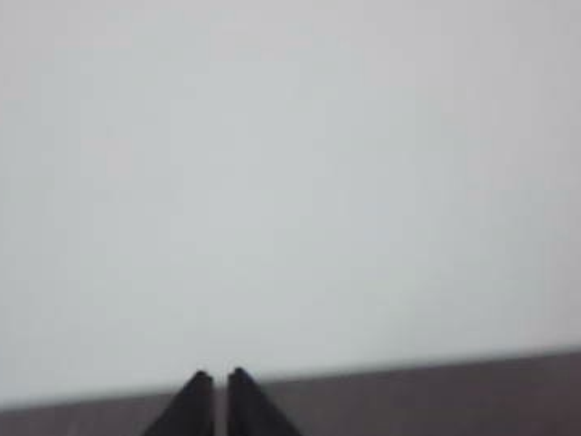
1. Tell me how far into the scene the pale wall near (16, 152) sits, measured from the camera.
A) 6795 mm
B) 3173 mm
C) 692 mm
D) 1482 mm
C)
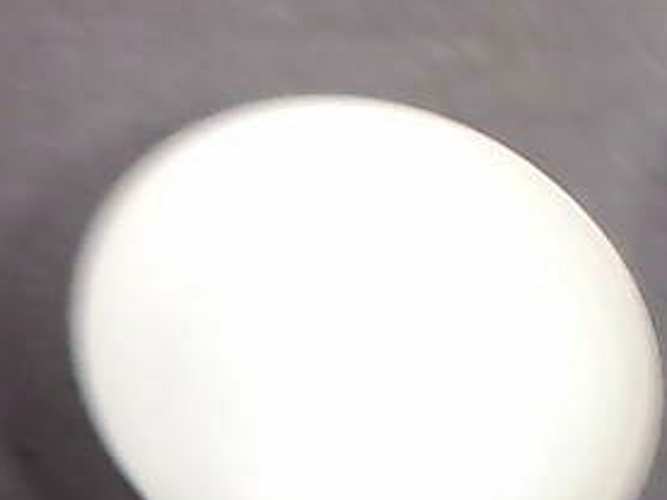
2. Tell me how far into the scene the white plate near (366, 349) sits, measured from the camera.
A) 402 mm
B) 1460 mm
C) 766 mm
A)
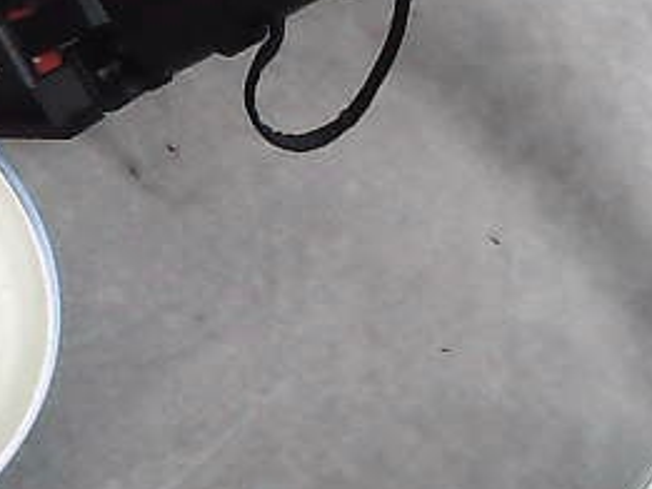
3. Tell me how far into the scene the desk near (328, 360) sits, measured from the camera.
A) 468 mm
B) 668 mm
A)
